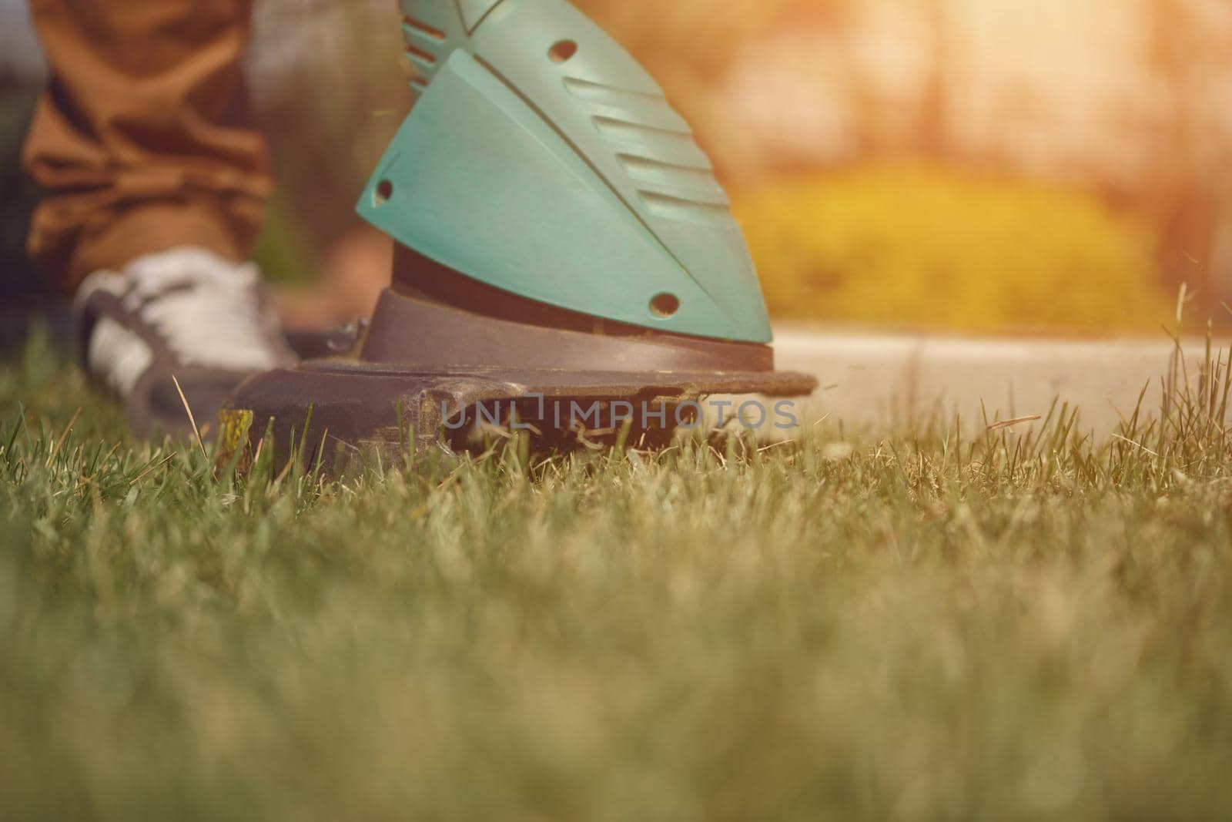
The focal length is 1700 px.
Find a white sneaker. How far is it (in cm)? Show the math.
Location: (178, 335)
Edge pixels: (79, 343), (276, 328)
Size in pixels = sqrt((276 - 79)^2 + (343 - 328)^2) = 198 px
Real size ≈ 12.0 cm
Depth = focal length * real size / size in pixels = 1700 * 12.0 / 198 = 103.0 cm
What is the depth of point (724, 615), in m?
0.69
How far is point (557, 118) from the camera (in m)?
0.86
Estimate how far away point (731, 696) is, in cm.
65.6
